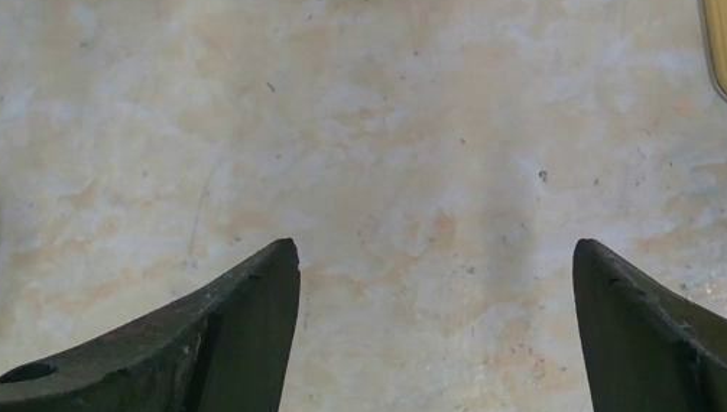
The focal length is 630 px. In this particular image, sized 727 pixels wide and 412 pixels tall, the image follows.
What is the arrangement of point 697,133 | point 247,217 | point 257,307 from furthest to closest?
point 247,217, point 697,133, point 257,307

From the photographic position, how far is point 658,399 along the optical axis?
0.287ft

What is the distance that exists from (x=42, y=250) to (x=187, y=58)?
0.459 feet

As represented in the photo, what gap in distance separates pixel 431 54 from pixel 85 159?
21.3 cm

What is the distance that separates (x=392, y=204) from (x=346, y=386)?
94 mm

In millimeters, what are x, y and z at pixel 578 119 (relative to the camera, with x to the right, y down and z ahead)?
(106, -43, 295)

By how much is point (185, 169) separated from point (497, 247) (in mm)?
180

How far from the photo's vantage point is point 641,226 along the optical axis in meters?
0.281

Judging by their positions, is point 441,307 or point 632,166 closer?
point 632,166

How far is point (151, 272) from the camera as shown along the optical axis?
14.44 inches

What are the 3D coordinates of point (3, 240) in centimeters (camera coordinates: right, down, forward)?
(-21.0, 1.9, 40.2)

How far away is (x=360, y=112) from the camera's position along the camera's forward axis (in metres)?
0.334

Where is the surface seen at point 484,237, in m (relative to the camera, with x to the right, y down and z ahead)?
(0.061, 0.016, 0.306)

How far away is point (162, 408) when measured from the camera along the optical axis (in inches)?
3.20

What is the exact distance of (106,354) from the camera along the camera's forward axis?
87 mm

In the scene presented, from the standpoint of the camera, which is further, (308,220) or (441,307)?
(308,220)

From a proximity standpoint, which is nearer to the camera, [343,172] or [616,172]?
[616,172]

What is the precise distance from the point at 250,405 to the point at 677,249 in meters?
0.229

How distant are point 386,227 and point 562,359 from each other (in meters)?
0.108

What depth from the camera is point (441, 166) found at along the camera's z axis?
317 millimetres

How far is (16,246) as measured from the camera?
398 mm

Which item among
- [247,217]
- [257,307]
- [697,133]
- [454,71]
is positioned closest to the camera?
[257,307]

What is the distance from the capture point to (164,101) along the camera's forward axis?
0.375 m
